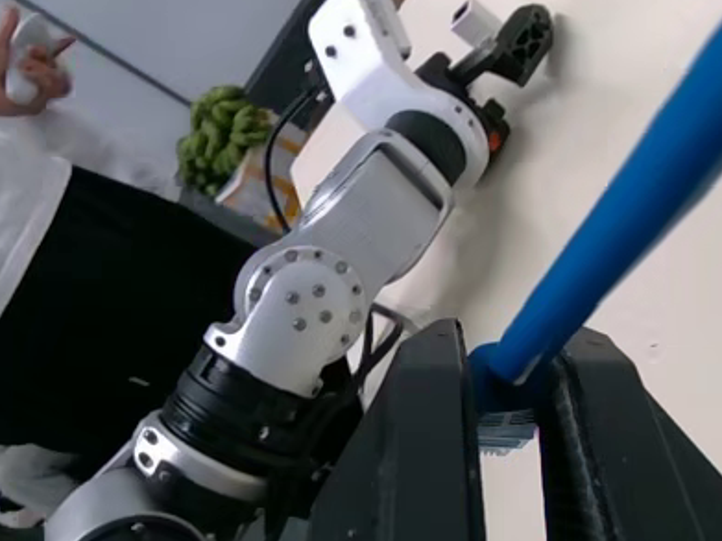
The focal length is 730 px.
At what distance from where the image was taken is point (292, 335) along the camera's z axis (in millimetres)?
317

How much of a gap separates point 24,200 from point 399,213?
0.68 metres

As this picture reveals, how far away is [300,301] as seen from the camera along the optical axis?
1.033 ft

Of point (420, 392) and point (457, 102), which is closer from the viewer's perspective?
point (420, 392)

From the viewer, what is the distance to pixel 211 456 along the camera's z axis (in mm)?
319

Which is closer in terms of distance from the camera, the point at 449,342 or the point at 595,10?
the point at 449,342

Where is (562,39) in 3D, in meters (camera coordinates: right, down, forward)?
(0.115, -0.132, 0.409)

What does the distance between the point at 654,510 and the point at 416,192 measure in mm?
283

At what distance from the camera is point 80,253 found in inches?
34.60

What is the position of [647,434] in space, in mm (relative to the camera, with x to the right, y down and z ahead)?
(27, 16, 67)

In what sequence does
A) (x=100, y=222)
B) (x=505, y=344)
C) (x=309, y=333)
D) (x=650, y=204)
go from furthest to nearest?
(x=100, y=222), (x=309, y=333), (x=505, y=344), (x=650, y=204)

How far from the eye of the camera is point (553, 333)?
7.3cm

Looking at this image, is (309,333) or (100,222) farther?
(100,222)

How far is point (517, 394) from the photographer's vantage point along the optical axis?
0.08m

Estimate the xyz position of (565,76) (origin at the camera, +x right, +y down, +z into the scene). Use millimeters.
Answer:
(111, -105, 388)

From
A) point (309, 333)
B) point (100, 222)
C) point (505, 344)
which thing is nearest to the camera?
point (505, 344)

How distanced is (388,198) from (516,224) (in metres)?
0.07

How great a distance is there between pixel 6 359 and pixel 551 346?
903mm

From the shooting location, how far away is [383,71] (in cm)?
35.7

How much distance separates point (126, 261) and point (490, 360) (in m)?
0.86

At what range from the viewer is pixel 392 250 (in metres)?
0.34

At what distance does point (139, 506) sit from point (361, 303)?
0.406ft

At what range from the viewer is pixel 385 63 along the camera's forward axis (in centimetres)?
35.5
